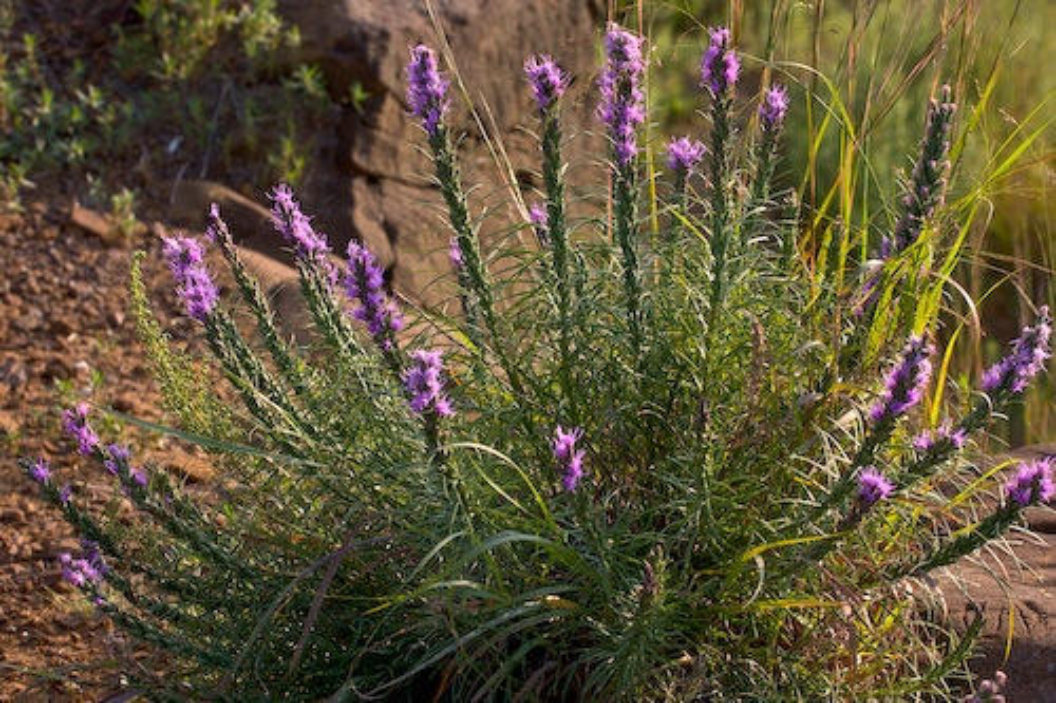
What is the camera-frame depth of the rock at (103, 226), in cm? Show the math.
Edge pixels: (69, 207), (129, 242)
True size across the line of sight: about 27.5 cm
Size in the image = sqrt((129 - 69)^2 + (242 - 207)^2) = 69 px
Focal length: about 1140 px
Distance = focal length * true size / size in the image = 1140 * 27.5 / 69 = 454.3 cm
